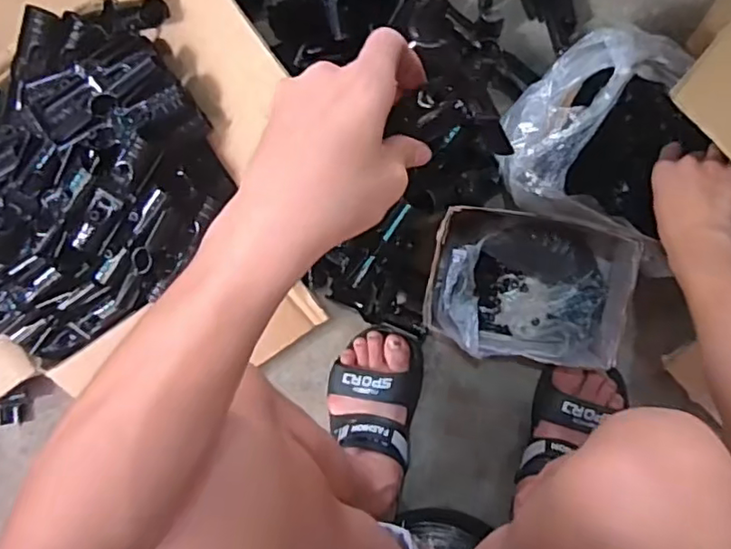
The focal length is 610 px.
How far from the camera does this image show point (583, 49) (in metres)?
0.597

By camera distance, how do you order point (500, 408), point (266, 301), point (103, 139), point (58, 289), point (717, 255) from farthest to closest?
1. point (500, 408)
2. point (58, 289)
3. point (103, 139)
4. point (717, 255)
5. point (266, 301)

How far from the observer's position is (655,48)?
0.588 metres

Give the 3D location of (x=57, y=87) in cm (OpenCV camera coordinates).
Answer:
(-31.6, -19.1, 62.1)

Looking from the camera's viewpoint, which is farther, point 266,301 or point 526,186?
point 526,186

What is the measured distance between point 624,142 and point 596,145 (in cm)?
3.0

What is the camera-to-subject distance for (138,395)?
0.303m

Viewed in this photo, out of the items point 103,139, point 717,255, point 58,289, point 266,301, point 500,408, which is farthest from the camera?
point 500,408

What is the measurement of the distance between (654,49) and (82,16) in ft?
1.922

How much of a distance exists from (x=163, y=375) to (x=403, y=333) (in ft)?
1.461

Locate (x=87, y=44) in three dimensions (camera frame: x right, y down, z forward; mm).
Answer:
(-301, -248, 656)

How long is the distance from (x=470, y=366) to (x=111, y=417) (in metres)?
0.526

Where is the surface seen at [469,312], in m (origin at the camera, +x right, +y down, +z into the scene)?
(0.110, 0.040, 0.641)

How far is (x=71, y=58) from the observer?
0.651 metres

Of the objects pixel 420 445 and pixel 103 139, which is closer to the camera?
pixel 103 139

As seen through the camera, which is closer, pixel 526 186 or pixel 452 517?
pixel 526 186

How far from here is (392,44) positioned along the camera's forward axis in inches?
12.94

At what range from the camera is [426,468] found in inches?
29.96

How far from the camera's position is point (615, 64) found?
57.6 centimetres

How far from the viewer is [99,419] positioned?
0.998 feet

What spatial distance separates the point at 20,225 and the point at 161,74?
0.654 ft

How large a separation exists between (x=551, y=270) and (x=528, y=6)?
11.87 inches

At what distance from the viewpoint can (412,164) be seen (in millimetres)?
368
